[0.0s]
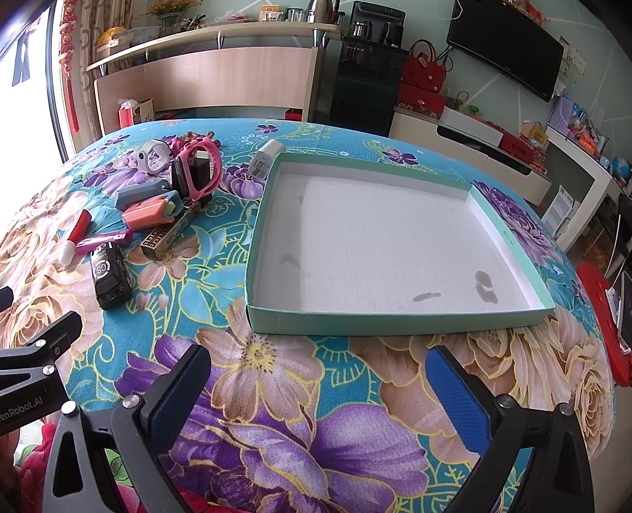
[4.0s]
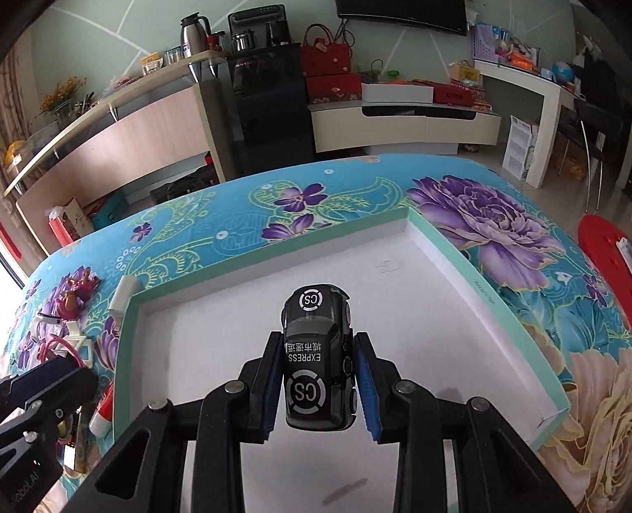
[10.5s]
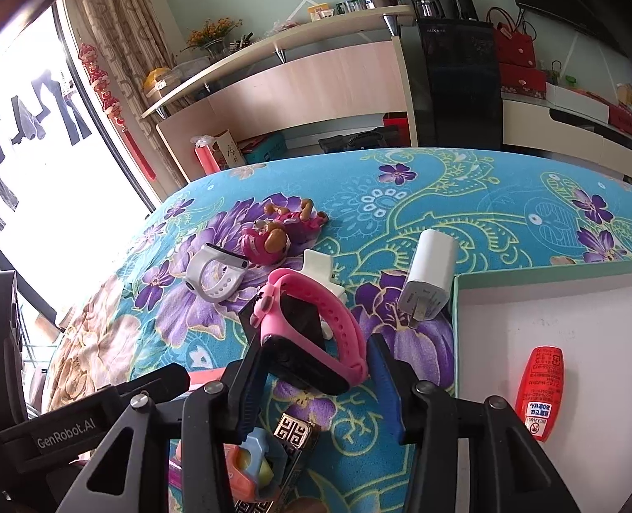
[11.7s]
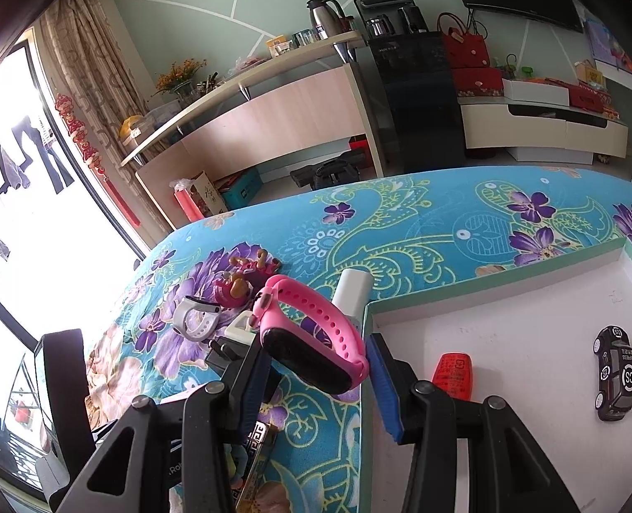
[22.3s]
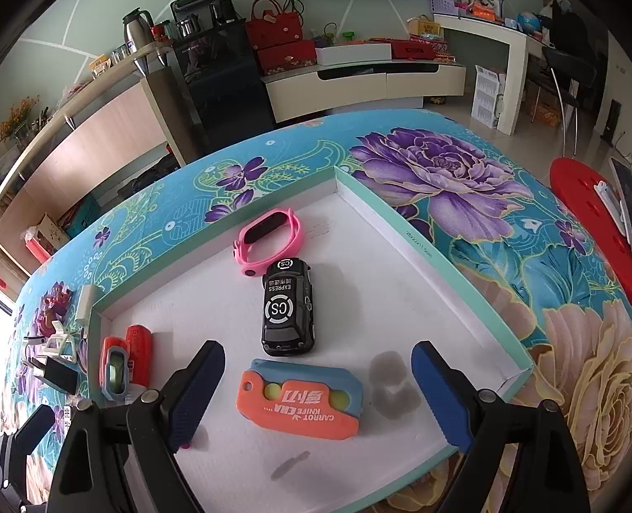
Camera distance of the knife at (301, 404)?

About 119 mm.

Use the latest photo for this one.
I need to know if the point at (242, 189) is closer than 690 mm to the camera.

Yes.

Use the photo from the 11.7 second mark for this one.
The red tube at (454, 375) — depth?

About 125 mm.

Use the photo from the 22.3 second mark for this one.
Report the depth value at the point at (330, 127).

About 338 mm.

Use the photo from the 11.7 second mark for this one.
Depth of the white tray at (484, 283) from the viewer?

About 161 mm.

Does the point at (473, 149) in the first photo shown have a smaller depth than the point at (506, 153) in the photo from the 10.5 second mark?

No.

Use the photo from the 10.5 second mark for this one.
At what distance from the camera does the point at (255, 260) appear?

About 221 mm.

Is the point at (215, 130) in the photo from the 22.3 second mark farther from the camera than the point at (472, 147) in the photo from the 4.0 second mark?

No.

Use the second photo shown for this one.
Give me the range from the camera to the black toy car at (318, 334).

About 103 mm.

